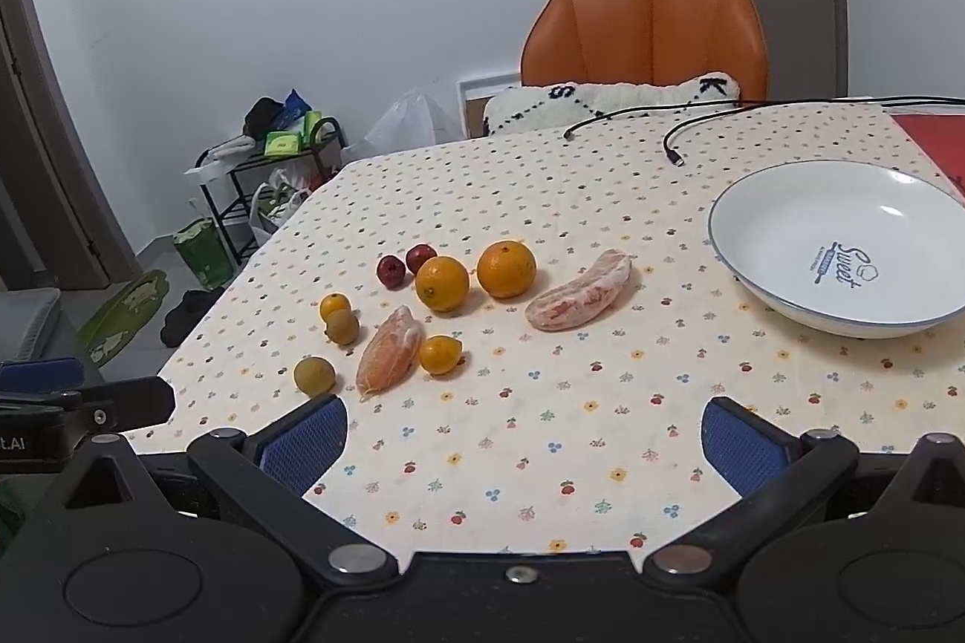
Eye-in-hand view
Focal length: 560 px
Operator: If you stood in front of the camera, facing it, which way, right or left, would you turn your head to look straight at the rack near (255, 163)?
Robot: Right
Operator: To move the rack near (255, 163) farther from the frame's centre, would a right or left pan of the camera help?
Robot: Right
